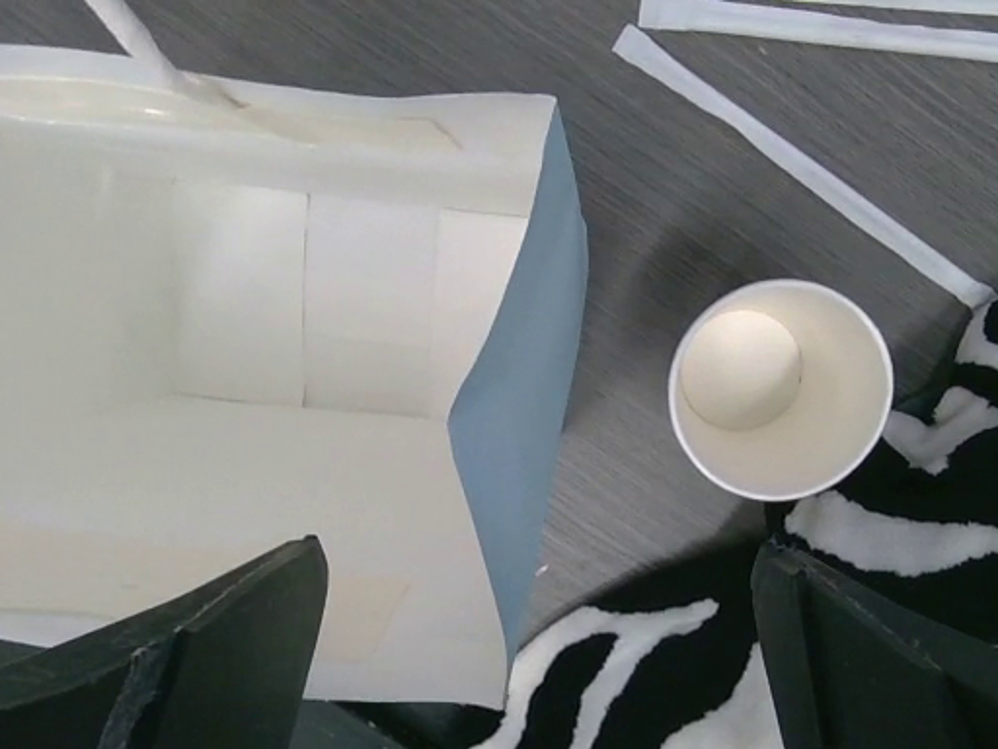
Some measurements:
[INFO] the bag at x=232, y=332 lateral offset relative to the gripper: 6.4 inches to the left
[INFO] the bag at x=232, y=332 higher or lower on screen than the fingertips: higher
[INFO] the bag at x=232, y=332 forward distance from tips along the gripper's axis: 8.6 inches
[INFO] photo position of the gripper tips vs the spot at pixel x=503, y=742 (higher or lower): higher
